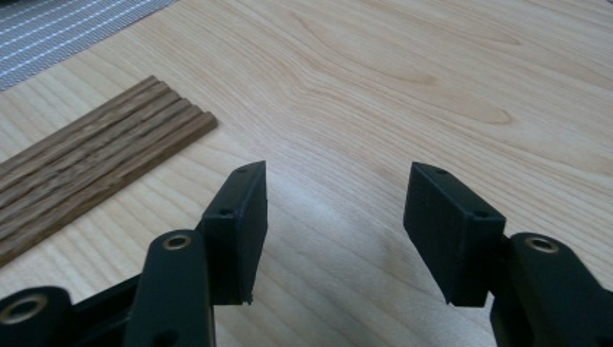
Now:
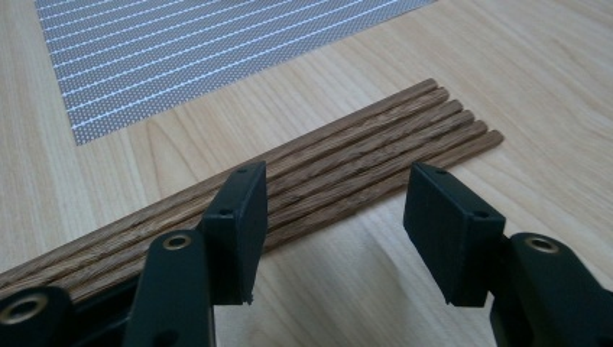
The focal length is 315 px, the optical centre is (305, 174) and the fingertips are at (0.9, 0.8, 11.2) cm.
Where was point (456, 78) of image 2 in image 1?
[189, 69]
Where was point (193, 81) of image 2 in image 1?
out of view
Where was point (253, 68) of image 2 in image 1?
out of view
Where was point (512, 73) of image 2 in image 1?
[246, 51]
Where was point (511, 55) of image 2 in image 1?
[248, 35]
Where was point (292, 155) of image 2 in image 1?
out of view
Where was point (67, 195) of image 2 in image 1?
out of view
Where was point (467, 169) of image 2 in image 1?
[184, 157]
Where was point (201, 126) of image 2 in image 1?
out of view
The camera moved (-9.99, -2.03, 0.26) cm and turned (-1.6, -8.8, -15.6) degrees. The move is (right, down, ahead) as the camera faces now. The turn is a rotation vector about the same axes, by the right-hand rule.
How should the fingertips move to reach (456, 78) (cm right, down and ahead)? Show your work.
Match in image 1: (189, 69)
Lens distortion: small
With the camera's turn undone = (189, 69) rotated by (1.6, 8.8, 15.6) degrees = (272, 43)
Shift in x = 272 - 456 = -184 px
Pixels from centre = 272 - 305 = -33 px
Depth = (focal length * move right - pixels from centre * move ahead) / shift = (315 * (-9.99) - (-33) * 0.26) / (-184) = (-3146.85 - (-8.58)) / (-184) = -3138.27 / (-184) = 17.1 cm
Right of the camera = (x - centre x) * depth / focal length = (456 - 305) * 17.1 / 315 = 8.2 cm
Down from the camera = (y - centre y) * depth / focal length = (78 - 174) * 17.1 / 315 = -5.2 cm
Offset = (right, down, depth) - fingertips = (8.2, -5.2, 17.1) - (0.9, 0.8, 11.2) = (7.3, -6.0, 5.9) cm
If I closed now, would that point be between the fingertips? no
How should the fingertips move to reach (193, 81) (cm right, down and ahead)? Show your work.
Match in image 1: out of view, so can't triangulate
Depth by eye ≈ 16.6 cm
Right of the camera = (x - centre x) * depth / focal length = (193 - 305) * 16.6 / 315 = -5.9 cm
Down from the camera = (y - centre y) * depth / focal length = (81 - 174) * 16.6 / 315 = -4.9 cm
Offset = (right, down, depth) - fingertips = (-5.9, -4.9, 16.6) - (0.9, 0.8, 11.2) = (-6.8, -5.7, 5.4) cm
If I closed now, would that point be between the fingertips? no
